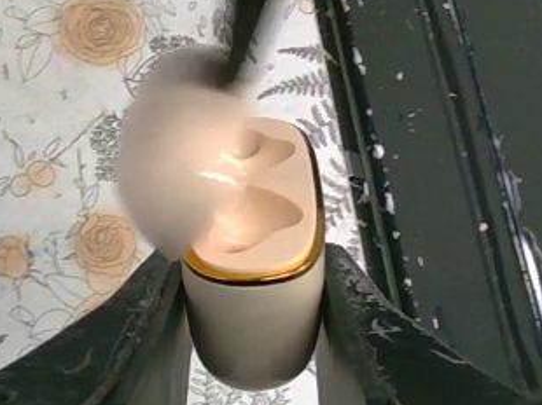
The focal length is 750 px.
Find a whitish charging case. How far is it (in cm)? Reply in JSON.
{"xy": [252, 262], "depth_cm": 10.8}
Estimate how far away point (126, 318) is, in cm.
10.1
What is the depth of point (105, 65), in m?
0.354
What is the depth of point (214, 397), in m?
0.313
